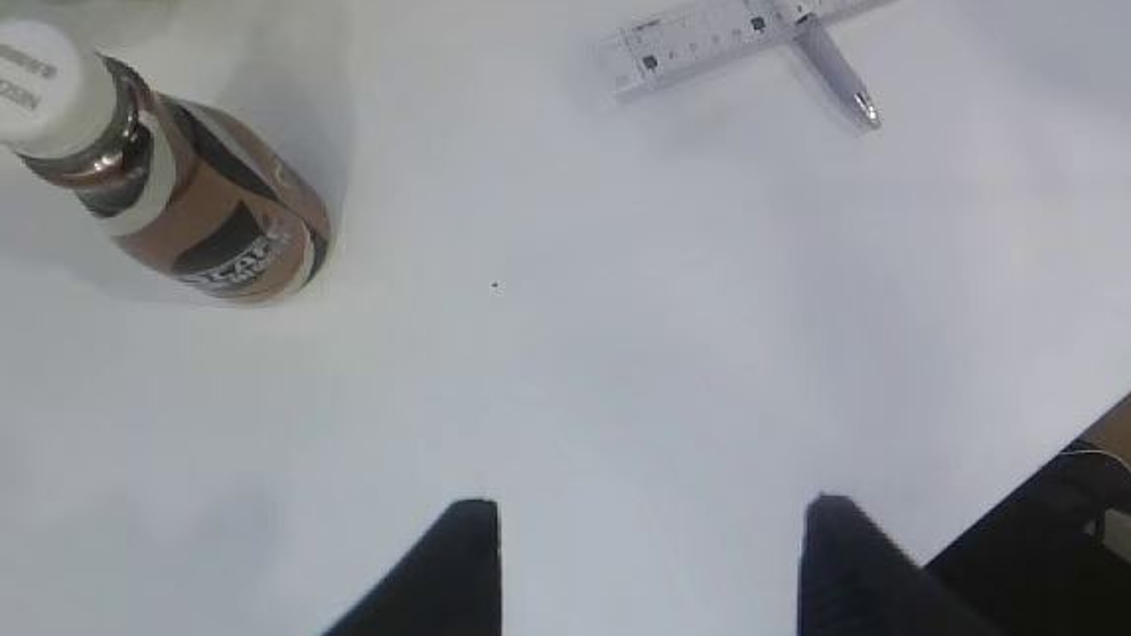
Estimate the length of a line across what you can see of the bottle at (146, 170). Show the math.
Physical size ~ 4.6 cm
Endpoints: (112, 237), (182, 101)
Size in the image = sqrt((182 - 112)**2 + (237 - 101)**2) = 153 px
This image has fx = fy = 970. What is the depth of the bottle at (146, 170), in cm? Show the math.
Depth = focal length * physical size / size in the image = 970 * 4.6 / 153 = 29.2 cm
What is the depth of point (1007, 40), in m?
0.419
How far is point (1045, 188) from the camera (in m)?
0.408
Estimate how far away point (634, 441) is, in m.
0.386
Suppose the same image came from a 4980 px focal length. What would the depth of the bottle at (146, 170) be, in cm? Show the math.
Depth = focal length * physical size / size in the image = 4980 * 4.6 / 153 = 149.7 cm
